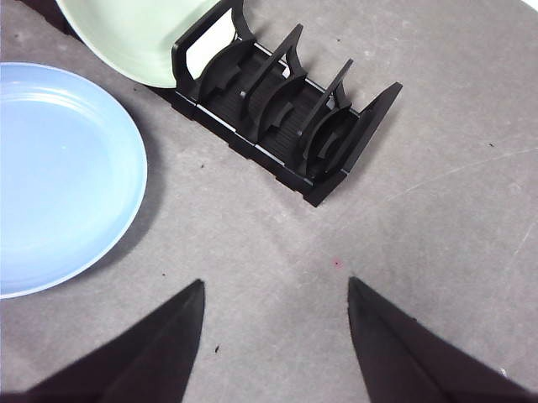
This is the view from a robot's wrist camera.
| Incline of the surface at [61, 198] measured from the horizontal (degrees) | 1 |
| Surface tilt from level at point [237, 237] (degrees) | 0 |
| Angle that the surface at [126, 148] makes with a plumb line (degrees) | 48 |
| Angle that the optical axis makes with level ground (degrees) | 66 |
